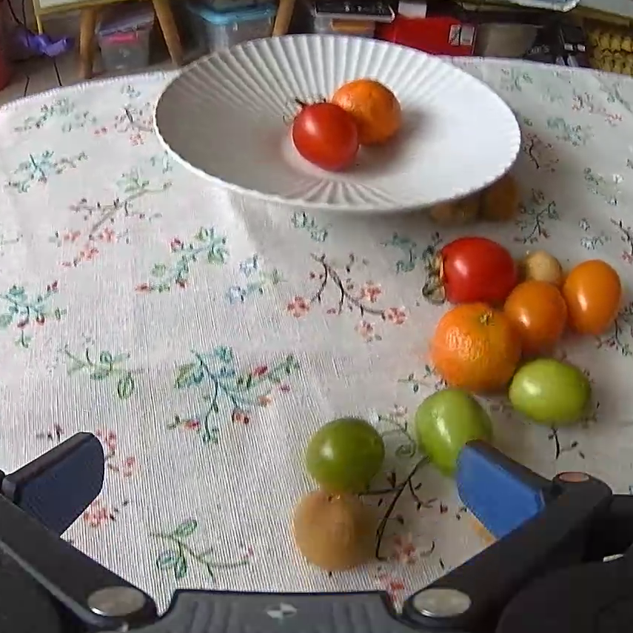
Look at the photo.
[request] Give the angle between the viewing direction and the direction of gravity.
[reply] 41°.
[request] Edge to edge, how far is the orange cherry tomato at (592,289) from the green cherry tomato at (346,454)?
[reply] 11.5 cm.
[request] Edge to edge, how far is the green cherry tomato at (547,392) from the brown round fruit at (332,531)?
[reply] 7.7 cm.
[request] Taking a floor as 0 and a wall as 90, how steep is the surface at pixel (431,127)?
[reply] 26°.
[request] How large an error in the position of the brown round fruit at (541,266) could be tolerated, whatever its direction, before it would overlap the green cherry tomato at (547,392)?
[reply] 5.2 cm.
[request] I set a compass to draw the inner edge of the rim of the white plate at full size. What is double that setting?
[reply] 19.2 cm.
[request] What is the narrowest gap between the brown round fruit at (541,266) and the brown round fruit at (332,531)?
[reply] 13.8 cm.
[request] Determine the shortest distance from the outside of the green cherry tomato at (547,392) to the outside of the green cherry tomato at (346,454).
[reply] 6.0 cm.
